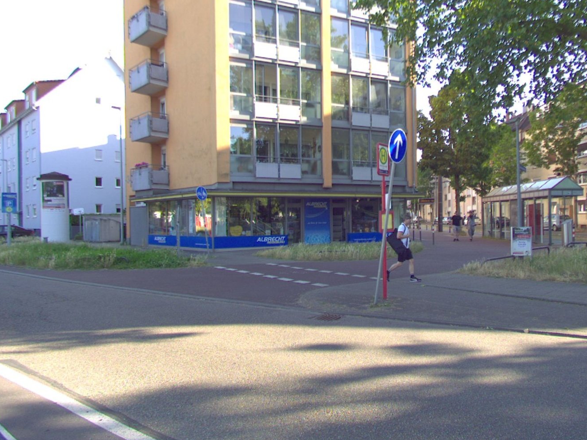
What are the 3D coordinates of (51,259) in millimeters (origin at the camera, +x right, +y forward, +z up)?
(-8450, 16621, -1353)

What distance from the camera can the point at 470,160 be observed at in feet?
96.8

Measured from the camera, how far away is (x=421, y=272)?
13.0 m

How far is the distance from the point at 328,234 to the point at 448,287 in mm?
13570

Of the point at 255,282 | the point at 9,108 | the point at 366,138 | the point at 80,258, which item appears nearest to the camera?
the point at 255,282

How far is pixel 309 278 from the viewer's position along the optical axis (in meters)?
12.4

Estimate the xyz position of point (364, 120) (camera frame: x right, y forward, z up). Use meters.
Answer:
(3.72, 22.62, 5.00)

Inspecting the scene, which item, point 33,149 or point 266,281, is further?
point 33,149

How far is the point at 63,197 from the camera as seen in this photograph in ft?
86.3

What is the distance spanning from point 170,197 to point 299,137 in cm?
696

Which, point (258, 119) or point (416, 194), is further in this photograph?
point (416, 194)

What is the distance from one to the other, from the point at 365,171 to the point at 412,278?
1224 centimetres

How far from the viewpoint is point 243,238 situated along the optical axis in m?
21.6

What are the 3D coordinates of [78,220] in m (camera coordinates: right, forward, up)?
(-18.63, 40.92, -0.03)

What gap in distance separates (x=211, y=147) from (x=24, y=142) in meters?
37.8

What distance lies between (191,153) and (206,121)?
1.92 m

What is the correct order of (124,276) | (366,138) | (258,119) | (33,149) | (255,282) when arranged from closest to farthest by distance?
(255,282)
(124,276)
(258,119)
(366,138)
(33,149)

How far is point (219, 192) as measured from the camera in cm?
1996

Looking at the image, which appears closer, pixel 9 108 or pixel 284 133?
pixel 284 133

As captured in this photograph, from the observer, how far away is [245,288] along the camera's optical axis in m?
11.1

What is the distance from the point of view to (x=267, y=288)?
11.2m

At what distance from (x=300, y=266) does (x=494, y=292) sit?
24.9 ft

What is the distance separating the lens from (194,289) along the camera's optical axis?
1104cm
